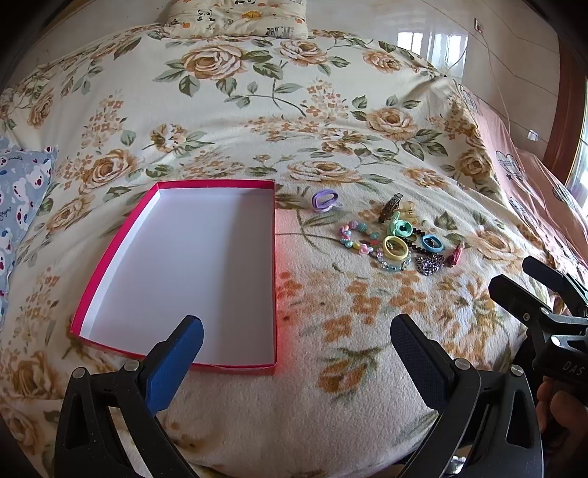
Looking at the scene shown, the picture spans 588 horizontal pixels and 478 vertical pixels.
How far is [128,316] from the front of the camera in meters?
0.186

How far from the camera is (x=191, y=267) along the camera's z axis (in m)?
0.247

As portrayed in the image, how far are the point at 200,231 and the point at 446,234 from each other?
0.384m

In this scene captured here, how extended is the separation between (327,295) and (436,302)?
0.128 m

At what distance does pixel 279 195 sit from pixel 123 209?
0.304m

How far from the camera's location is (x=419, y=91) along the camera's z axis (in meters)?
0.590

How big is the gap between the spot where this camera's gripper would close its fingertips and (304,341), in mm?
79

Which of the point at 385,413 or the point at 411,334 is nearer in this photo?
the point at 411,334

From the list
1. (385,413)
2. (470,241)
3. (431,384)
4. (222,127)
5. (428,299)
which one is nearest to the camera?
(431,384)

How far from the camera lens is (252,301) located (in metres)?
0.224

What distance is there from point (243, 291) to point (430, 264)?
0.792ft

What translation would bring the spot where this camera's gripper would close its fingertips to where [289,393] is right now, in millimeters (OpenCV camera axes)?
(-7, 81, 29)

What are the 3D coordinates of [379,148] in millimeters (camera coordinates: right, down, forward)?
(236, -301, 581)

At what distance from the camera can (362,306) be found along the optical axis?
21.8 cm

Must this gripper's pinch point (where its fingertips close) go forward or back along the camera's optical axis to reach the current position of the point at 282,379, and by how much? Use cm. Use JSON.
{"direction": "forward", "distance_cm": 3.7}

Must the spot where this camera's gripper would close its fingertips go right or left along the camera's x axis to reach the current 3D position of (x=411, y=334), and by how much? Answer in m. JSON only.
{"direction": "right", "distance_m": 0.050}

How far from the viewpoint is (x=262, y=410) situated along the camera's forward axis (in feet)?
0.487

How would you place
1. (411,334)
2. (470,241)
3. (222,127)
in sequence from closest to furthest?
(411,334), (470,241), (222,127)

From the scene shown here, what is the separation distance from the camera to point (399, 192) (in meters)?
0.406

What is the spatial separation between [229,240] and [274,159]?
26.1 cm

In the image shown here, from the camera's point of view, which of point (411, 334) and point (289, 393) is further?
point (289, 393)

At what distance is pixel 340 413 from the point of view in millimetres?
145

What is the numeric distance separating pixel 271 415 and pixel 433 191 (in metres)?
0.508

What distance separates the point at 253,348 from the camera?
18.9 cm

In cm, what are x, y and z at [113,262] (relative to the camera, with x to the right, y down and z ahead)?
(-23.6, 1.3, 21.7)

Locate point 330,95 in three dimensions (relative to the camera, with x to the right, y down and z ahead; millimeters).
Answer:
(98, -470, 562)

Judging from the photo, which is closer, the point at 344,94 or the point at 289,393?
the point at 289,393
